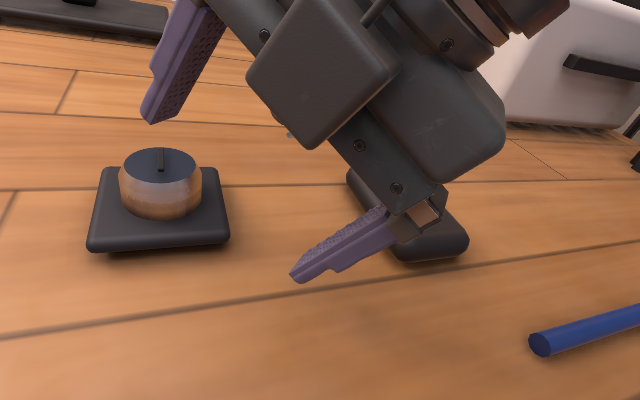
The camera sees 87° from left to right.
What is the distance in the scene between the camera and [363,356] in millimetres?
201

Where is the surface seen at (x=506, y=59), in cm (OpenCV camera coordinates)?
(29.7, -22.4, 53.7)

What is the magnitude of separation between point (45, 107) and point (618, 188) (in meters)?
0.75

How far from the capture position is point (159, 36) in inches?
20.97

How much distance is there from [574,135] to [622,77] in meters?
0.12

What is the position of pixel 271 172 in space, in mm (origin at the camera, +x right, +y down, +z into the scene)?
(-48, -27, 332)

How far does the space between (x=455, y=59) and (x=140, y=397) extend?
0.19m

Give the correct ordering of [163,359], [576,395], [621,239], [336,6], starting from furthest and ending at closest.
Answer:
[621,239], [576,395], [163,359], [336,6]

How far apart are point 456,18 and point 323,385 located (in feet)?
0.59

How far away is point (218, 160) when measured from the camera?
0.33 m

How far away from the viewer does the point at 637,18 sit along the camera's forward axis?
549 millimetres

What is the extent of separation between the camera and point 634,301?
0.991ft

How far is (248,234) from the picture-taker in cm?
25.9

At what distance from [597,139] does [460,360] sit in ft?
2.38

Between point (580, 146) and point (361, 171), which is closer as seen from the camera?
point (361, 171)

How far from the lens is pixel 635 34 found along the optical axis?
0.57m

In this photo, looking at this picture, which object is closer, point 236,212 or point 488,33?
point 488,33

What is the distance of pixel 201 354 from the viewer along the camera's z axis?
18.1 centimetres

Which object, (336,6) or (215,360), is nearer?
(336,6)

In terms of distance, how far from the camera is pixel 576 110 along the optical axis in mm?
644

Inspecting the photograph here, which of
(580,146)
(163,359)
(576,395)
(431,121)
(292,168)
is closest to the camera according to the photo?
(431,121)

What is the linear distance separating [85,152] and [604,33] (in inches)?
29.21

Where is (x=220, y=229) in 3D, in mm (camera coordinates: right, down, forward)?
(-68, 20, 231)
